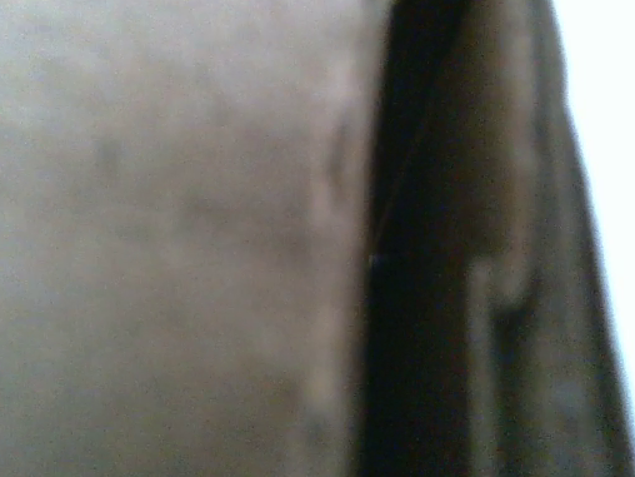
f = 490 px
What's the depth of pixel (588, 41) in this frame in cm?
Answer: 19.4 cm.
I'd like the distance from the camera to pixel (621, 103). Use cm.
Answer: 18.8 cm.
What's the depth to pixel (588, 85) in cm?
Answer: 19.0 cm.
Check: pixel (619, 97) nearer than 10 cm to camera? Reply YES or NO.
Answer: NO.
